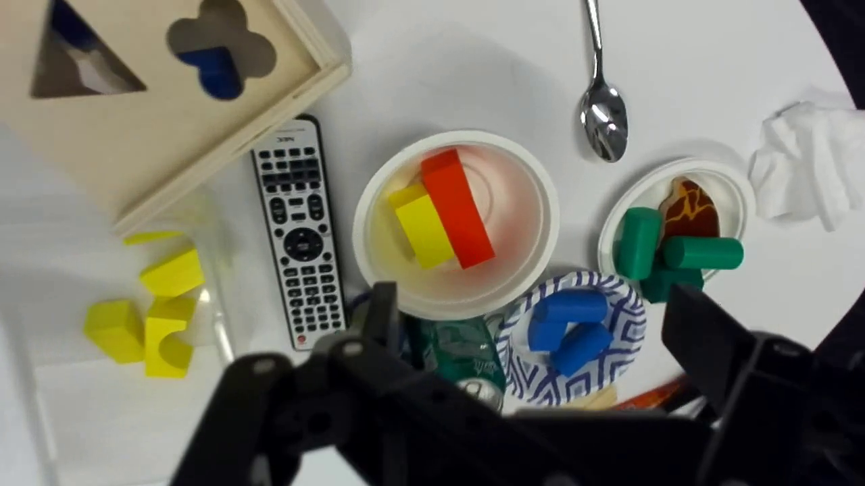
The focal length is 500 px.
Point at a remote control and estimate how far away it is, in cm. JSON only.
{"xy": [304, 243], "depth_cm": 38.8}
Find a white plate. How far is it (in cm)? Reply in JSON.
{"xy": [646, 196], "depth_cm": 43.7}
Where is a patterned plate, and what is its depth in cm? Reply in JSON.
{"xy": [628, 331], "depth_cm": 47.7}
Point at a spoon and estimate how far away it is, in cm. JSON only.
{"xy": [605, 121], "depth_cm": 38.6}
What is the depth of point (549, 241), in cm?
37.7
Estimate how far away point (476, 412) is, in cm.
8.8
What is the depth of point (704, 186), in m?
0.438
